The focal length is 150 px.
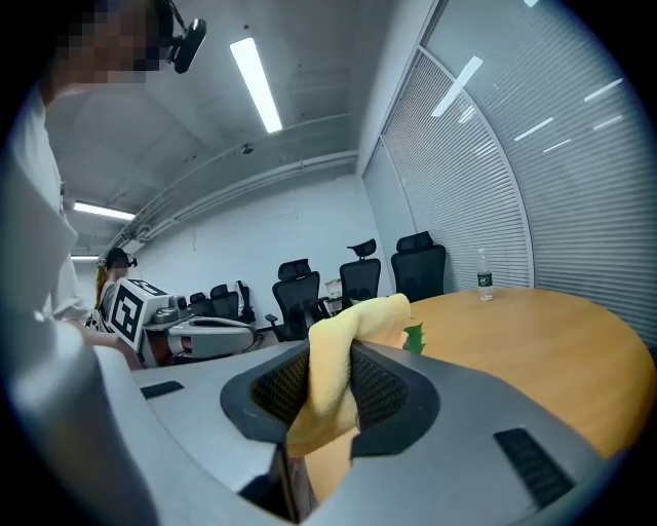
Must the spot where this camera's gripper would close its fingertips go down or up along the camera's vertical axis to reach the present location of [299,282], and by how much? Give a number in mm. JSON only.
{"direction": "down", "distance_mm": 147}

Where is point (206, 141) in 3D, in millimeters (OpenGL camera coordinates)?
(-2363, 2273, -2007)

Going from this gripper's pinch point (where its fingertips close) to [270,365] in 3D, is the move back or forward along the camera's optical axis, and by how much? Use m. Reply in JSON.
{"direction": "back", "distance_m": 0.042}

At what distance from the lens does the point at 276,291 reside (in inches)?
53.08

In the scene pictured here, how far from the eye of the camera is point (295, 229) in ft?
9.411

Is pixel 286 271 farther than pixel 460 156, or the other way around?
pixel 286 271

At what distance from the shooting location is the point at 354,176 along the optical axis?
2.881 metres

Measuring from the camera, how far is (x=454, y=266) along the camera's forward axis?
1.137 metres

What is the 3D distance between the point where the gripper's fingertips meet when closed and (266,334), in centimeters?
317.7

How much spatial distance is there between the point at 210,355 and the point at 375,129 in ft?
8.085

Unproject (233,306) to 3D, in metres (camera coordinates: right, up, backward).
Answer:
(-1.353, -0.615, -1.883)

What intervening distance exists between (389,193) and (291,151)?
2114 mm

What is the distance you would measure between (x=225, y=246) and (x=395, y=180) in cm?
329.0

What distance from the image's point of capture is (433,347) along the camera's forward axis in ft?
1.346

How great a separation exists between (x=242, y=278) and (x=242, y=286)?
0.143 m

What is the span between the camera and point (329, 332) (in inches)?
3.81

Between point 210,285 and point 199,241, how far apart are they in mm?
1028

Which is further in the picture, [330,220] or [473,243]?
[330,220]

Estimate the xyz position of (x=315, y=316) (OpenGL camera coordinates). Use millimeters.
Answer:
(-178, -589, -1605)

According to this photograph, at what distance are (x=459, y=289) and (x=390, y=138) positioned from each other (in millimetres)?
1738

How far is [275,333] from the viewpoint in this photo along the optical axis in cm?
158.1

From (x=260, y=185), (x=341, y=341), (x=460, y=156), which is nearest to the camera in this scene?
(x=341, y=341)

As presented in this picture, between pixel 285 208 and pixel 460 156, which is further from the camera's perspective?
pixel 285 208

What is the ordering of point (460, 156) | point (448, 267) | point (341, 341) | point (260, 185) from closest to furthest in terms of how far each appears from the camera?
point (341, 341) → point (460, 156) → point (448, 267) → point (260, 185)

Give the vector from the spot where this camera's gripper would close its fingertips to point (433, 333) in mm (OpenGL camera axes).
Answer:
(378, -209, -376)

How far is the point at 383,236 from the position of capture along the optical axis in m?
2.610

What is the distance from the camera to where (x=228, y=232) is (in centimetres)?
288.0
